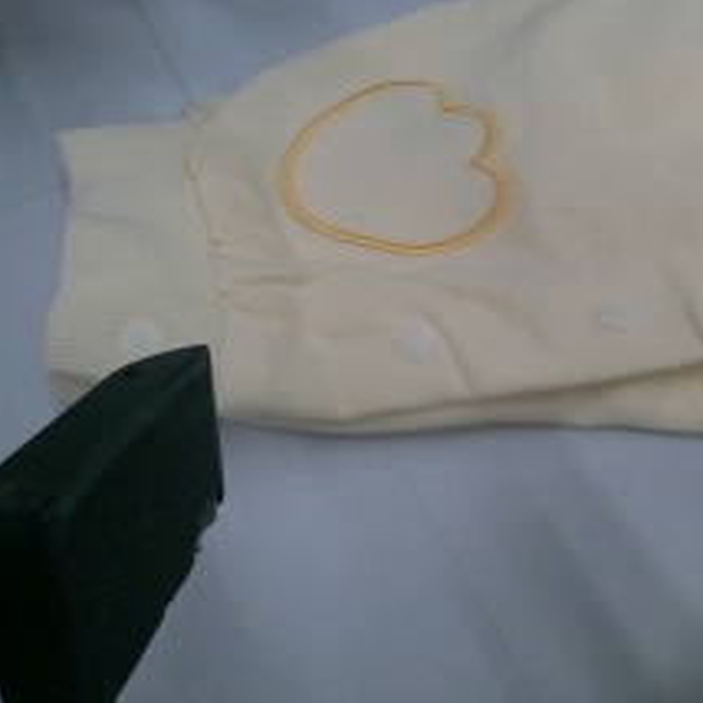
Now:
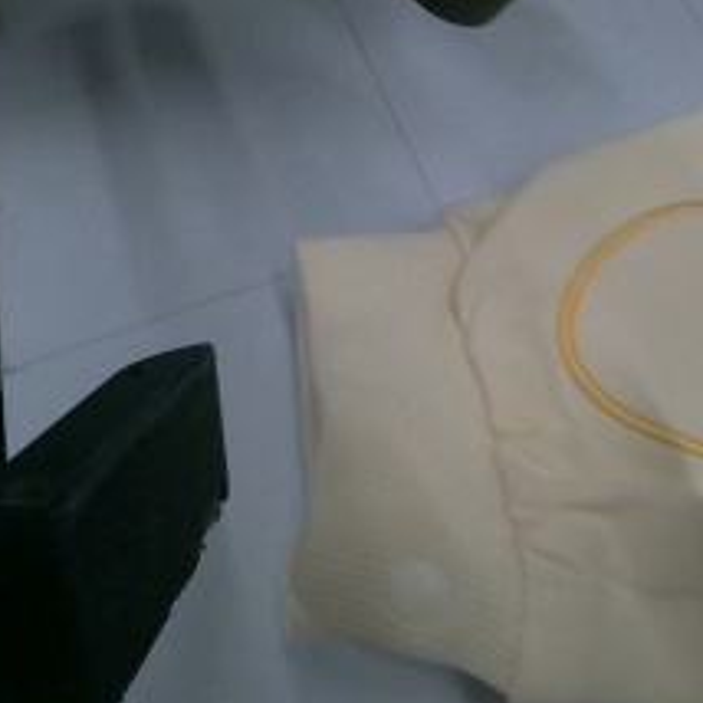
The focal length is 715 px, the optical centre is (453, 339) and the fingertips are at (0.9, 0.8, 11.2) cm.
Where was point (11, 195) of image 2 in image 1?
out of view
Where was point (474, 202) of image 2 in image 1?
[210, 98]
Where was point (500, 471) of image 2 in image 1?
[213, 263]
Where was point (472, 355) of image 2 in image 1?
[198, 194]
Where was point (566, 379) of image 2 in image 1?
[282, 209]
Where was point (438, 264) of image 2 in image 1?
[178, 140]
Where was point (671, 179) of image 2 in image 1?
[374, 68]
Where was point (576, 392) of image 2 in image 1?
[289, 217]
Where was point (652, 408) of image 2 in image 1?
[347, 223]
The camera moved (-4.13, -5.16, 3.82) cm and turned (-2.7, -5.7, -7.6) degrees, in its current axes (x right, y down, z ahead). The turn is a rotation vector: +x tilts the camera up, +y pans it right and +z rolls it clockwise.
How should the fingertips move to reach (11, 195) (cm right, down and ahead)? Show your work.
Match in image 1: out of view, so can't triangulate
Estimated depth ≈ 18.7 cm
Right of the camera = (x − centre x) × depth / focal length = (11 − 453) × 18.7 / 715 = -11.6 cm
Down from the camera = (y − centre y) × depth / focal length = (195 − 339) × 18.7 / 715 = -3.8 cm
From the fingertips = (right, down, depth) − fingertips = (-11.6, -3.8, 18.7) − (0.9, 0.8, 11.2) = (-12.5, -4.6, 7.5) cm
Between the fingers? no
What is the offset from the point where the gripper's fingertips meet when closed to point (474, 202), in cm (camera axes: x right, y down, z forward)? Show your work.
Match in image 1: (210, 98)
Lens distortion: small
Corrected for the turn = (210, 98) rotated by (2.7, 5.7, 7.6) degrees = (319, 41)
Disparity in y = 41 − 202 = -161 px
Pixels from centre = 41 − 339 = -298 px
Depth = (focal length × move down − pixels from centre × move ahead) / disparity = (715 × (-5.16) − (-298) × 3.82) / (-161) = (-3689.4 − (-1138.36)) / (-161) = -2551.04 / (-161) = 15.8 cm
Right of the camera = (x − centre x) × depth / focal length = (474 − 453) × 15.8 / 715 = 0.5 cm
Down from the camera = (y − centre y) × depth / focal length = (202 − 339) × 15.8 / 715 = -3.0 cm
From the fingertips = (right, down, depth) − fingertips = (0.5, -3.0, 15.8) − (0.9, 0.8, 11.2) = (-0.4, -3.8, 4.6) cm
Between the fingers? no
